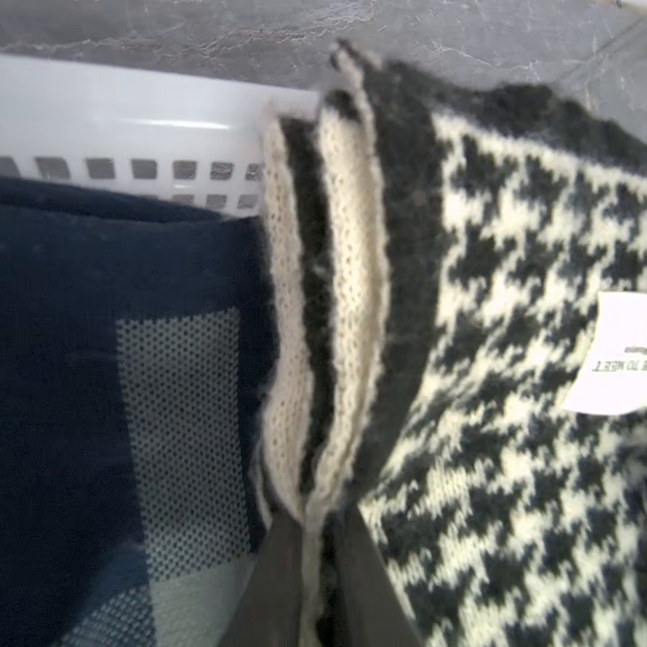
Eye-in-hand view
Operator question: how far should I jog the arm left/right and up/down to center on the folded black-and-white houndstooth knit scarf at (517, 314)? (in cm) right 5.5 cm; up 4.6 cm
How far should I advance the hand so its fingertips are level with the folded black-and-white houndstooth knit scarf at (517, 314)? (in cm) 2.3 cm
